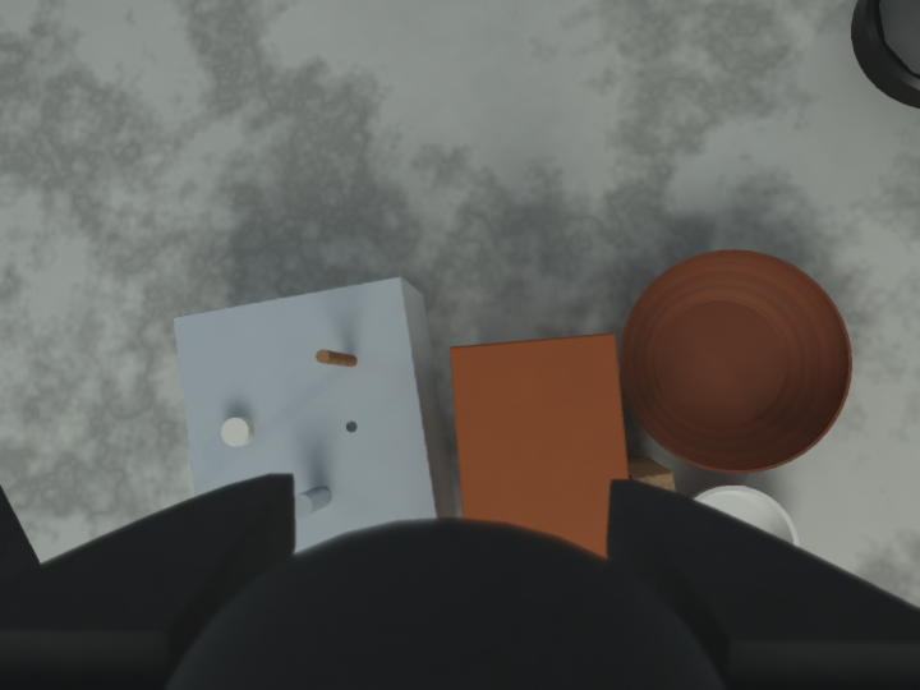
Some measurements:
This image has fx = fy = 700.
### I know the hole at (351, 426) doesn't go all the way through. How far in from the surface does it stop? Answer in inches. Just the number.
0.2

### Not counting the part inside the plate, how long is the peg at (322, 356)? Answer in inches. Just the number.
1.8

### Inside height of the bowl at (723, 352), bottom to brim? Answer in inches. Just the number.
1.0

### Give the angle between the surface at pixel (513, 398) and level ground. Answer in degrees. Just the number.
0

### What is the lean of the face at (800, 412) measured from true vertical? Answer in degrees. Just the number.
45

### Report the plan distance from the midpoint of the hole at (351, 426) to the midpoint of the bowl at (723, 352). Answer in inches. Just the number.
7.4

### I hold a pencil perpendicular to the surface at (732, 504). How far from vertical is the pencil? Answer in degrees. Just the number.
0

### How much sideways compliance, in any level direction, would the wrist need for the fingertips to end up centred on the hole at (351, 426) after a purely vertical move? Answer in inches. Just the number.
2.8

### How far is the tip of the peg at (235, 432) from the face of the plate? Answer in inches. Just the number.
0.3

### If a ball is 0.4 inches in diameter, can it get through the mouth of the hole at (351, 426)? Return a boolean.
false

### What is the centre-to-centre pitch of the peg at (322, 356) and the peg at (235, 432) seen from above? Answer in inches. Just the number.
2.5

